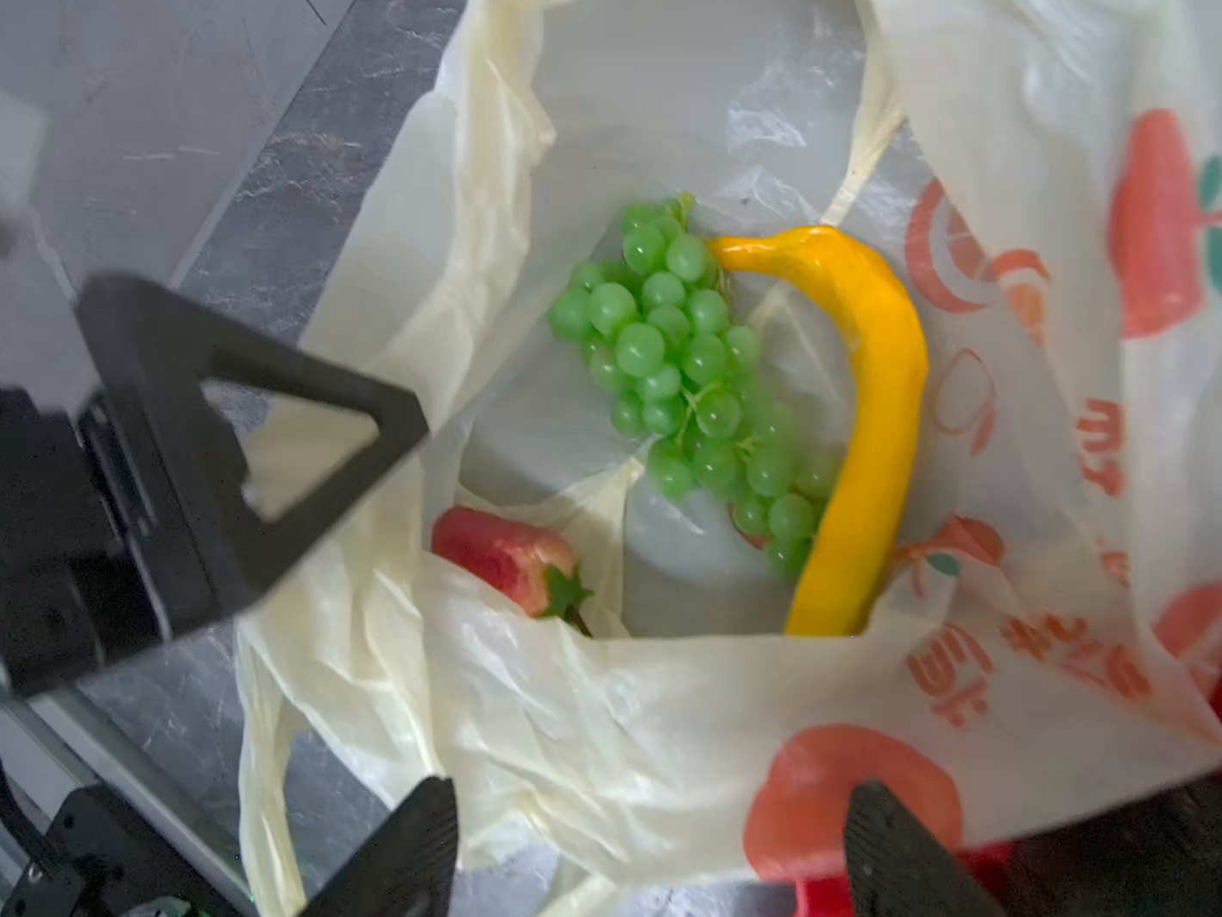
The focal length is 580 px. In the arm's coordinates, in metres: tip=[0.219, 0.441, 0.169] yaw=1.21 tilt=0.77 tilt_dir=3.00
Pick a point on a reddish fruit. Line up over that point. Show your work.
Reddish fruit: at (519, 557)
Going straight down, the gripper lands at: (727, 710)
Offset right in the picture: about -0.070 m
Offset up in the picture: about 0.054 m
Picture right, in the arm's axes = (cos(yaw), sin(yaw)) = (cos(1.21), sin(1.21)) = (0.353, 0.936)
Picture up, in the arm's axes = (-sin(yaw), cos(yaw)) = (-0.936, 0.353)
Move = offset right * picture right + offset up * picture up = -0.070 * (0.353, 0.936) + 0.054 * (-0.936, 0.353) = (-0.075, -0.046) m
Target = tip + move = (0.219, 0.441) + (-0.075, -0.046) = (0.144, 0.395) m
Length of the move = sqrt((-0.075)^2 + (-0.046)^2) = 0.088 m
Lined up before moving (within 0.02 m)? 0.088 >= 0.02, so no
